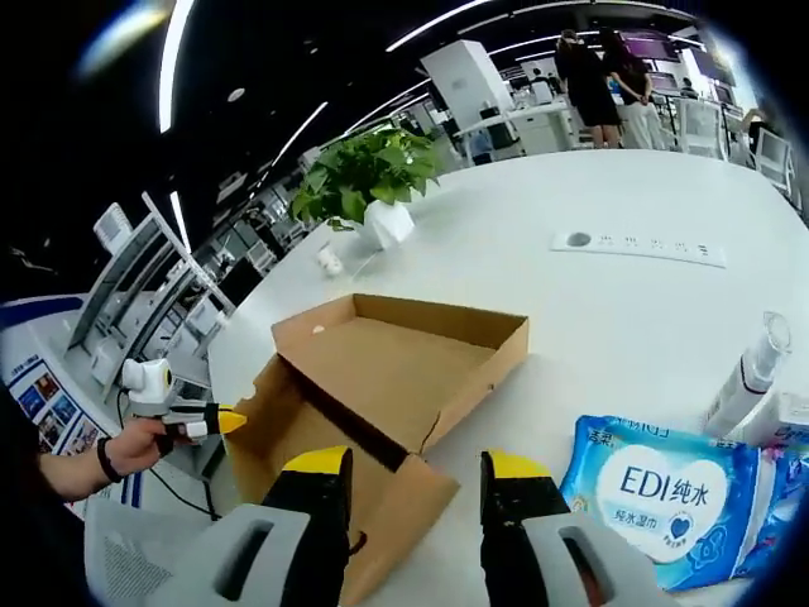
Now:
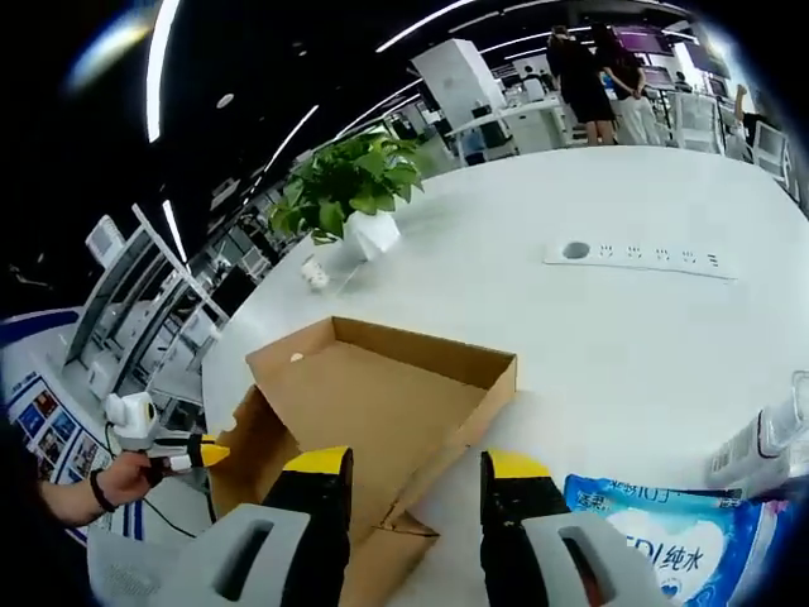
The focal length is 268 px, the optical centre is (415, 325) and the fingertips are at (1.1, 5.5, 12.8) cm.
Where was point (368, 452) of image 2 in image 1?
[387, 413]
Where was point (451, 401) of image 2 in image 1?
[467, 361]
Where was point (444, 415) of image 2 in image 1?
[460, 373]
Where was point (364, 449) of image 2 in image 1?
[383, 411]
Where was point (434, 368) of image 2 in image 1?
[450, 334]
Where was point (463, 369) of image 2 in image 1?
[478, 334]
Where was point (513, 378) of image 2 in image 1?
[527, 336]
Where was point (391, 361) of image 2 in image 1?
[410, 330]
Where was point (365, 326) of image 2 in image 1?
[388, 301]
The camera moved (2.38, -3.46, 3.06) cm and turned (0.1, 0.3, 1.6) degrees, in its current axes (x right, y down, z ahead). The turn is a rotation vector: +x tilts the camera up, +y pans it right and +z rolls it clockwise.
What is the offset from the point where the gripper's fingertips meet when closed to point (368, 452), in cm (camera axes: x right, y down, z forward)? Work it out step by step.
Match in image 1: (387, 413)
Lens distortion: too large to triangulate
Depth ≈ 19.6 cm
Right of the camera ≈ -3.7 cm
Down from the camera ≈ 10.2 cm
From the fingertips = (right, down, depth) - fingertips = (-3.7, 10.2, 19.6) - (1.1, 5.5, 12.8) = (-4.8, 4.7, 6.8) cm
Is that point where the fingertips would close? no
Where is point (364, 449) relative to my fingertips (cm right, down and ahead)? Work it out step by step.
Match in image 1: (383, 411)
Lens distortion: too large to triangulate
Depth ≈ 19.9 cm
Right of the camera ≈ -4.1 cm
Down from the camera ≈ 10.1 cm
From the fingertips = (right, down, depth) - fingertips = (-4.1, 10.1, 19.9) - (1.1, 5.5, 12.8) = (-5.2, 4.6, 7.1) cm
Is that point where the fingertips would close? no
